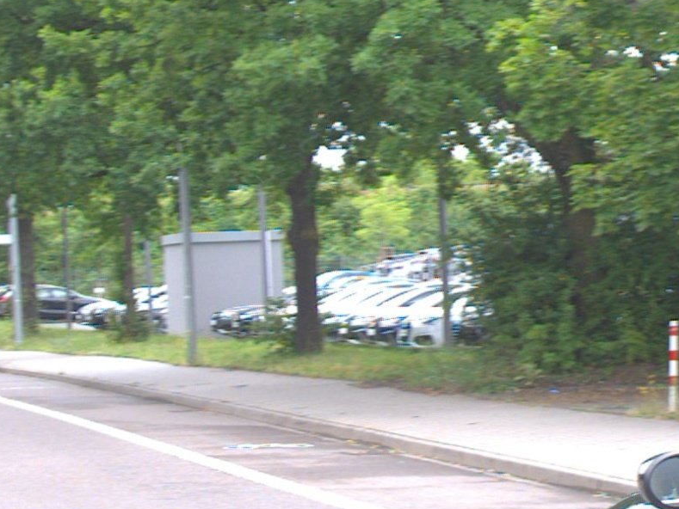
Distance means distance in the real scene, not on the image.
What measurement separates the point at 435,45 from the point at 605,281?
4.12 meters

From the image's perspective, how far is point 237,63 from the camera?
39598 mm

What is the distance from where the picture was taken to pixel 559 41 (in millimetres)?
30361

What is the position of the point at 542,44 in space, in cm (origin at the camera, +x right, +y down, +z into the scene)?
(207, -213, 3013)

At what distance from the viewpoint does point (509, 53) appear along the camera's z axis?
111 feet

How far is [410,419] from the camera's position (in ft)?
106

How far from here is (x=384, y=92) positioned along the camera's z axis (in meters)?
39.2

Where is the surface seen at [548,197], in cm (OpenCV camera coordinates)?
(266, -72, 3745)

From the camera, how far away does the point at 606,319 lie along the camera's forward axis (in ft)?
124

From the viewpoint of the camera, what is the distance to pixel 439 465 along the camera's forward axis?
26.9 m

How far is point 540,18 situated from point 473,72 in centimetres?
131

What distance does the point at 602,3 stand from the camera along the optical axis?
27.2m

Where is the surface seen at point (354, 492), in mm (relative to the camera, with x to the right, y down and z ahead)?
(116, 1896, 23648)

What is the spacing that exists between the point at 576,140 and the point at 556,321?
487 cm

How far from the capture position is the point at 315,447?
30068mm
